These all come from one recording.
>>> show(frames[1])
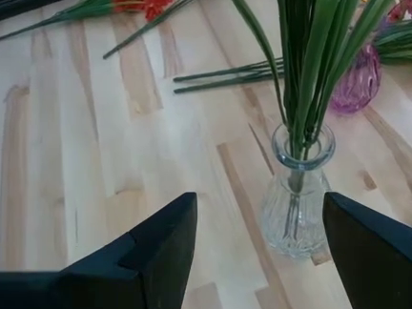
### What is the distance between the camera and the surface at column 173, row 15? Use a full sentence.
The surface at column 173, row 15 is at a depth of 494 mm.

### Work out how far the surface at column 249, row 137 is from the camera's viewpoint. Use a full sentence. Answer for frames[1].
Looking through the camera, the surface at column 249, row 137 is about 348 mm away.

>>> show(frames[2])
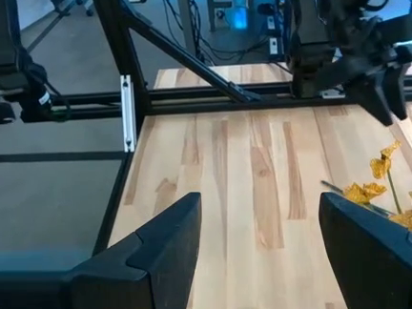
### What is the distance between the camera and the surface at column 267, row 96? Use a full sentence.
Relative to the camera, the surface at column 267, row 96 sits at a depth of 687 mm.

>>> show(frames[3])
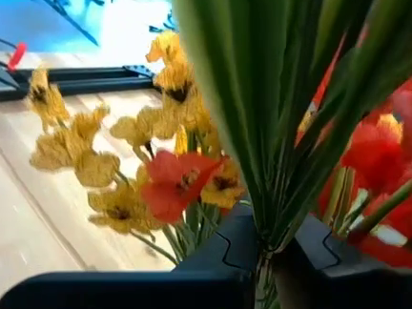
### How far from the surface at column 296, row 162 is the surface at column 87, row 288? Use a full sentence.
The vector from the surface at column 87, row 288 to the surface at column 296, row 162 has a length of 57 mm.

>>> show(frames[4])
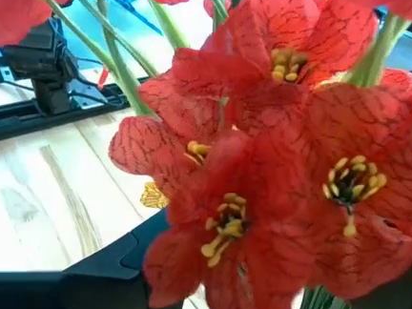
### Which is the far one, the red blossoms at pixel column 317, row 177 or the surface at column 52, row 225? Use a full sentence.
Of the red blossoms at pixel column 317, row 177 and the surface at column 52, row 225, the more distant from the viewpoint is the surface at column 52, row 225.

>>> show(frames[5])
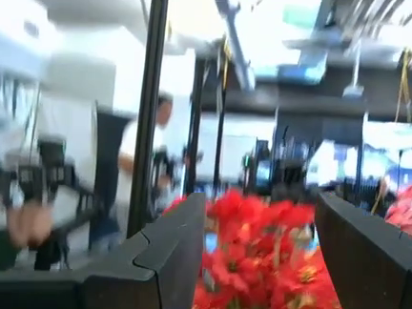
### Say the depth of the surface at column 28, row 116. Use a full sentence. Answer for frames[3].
Along the camera's viewing axis, the surface at column 28, row 116 is 539 mm out.

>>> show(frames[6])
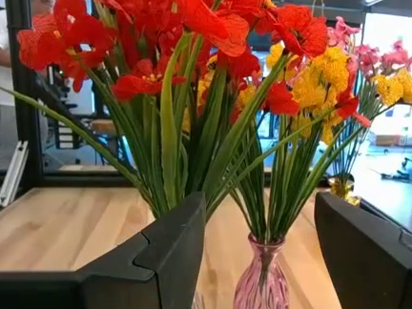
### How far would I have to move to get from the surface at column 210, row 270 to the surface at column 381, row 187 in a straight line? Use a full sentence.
From the surface at column 210, row 270 to the surface at column 381, row 187 it is 3684 mm.

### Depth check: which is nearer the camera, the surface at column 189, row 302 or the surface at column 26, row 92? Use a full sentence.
Out of the surface at column 189, row 302 and the surface at column 26, row 92, closest to the camera is the surface at column 189, row 302.

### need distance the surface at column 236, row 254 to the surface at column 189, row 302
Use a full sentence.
The straight-line distance between the surface at column 236, row 254 and the surface at column 189, row 302 is 420 mm.

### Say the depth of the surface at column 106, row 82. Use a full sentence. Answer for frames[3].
Relative to the camera, the surface at column 106, row 82 sits at a depth of 679 mm.

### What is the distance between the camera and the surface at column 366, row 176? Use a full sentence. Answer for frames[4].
The distance from the camera to the surface at column 366, row 176 is 61 mm.

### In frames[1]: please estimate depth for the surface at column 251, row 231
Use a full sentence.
Along the camera's viewing axis, the surface at column 251, row 231 is 294 mm out.

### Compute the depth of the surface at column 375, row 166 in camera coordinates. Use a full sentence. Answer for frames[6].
Relative to the camera, the surface at column 375, row 166 sits at a depth of 4041 mm.

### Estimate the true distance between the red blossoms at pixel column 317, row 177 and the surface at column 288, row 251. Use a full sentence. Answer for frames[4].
As the crow flies, the red blossoms at pixel column 317, row 177 to the surface at column 288, row 251 is 16 mm.

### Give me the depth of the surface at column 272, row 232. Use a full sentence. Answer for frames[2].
The scene depth at the surface at column 272, row 232 is 478 mm.

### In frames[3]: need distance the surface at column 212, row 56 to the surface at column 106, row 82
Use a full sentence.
The real-world distance between the surface at column 212, row 56 and the surface at column 106, row 82 is approximately 658 mm.

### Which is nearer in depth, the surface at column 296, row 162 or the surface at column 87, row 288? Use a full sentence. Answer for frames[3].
Comparing how far the surface at column 296, row 162 and the surface at column 87, row 288 are from the camera, the nearer is the surface at column 87, row 288.

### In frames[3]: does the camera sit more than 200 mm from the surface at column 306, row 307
No

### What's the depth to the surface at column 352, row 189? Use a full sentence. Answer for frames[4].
In camera coordinates, the surface at column 352, row 189 has a depth of 62 mm.

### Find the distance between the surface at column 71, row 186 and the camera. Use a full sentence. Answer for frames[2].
The camera sees the surface at column 71, row 186 at a depth of 1772 mm.

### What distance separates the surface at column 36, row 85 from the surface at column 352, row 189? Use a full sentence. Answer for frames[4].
As the crow flies, the surface at column 36, row 85 to the surface at column 352, row 189 is 607 mm.

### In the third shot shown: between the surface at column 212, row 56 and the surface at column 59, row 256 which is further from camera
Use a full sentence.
Of the surface at column 212, row 56 and the surface at column 59, row 256, the one with the larger depth is the surface at column 59, row 256.

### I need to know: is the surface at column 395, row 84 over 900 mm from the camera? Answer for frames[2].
No

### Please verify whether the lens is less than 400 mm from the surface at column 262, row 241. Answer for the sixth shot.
Yes

